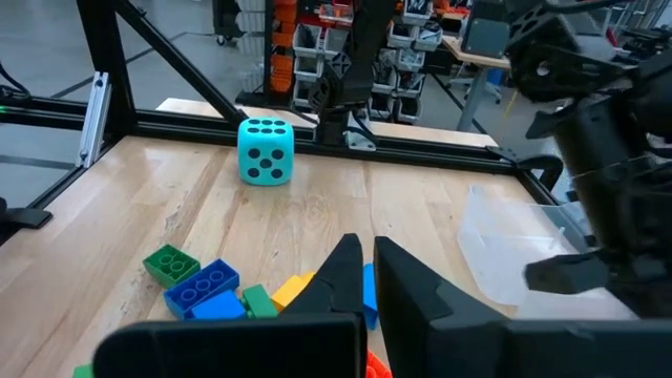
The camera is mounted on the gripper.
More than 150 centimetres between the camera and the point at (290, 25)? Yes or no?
yes

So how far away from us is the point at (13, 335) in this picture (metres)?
about 0.288 metres

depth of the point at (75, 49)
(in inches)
about 125.5 inches

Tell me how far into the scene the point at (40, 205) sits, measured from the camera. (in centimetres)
about 41.9 centimetres

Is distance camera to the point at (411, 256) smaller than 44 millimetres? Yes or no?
no

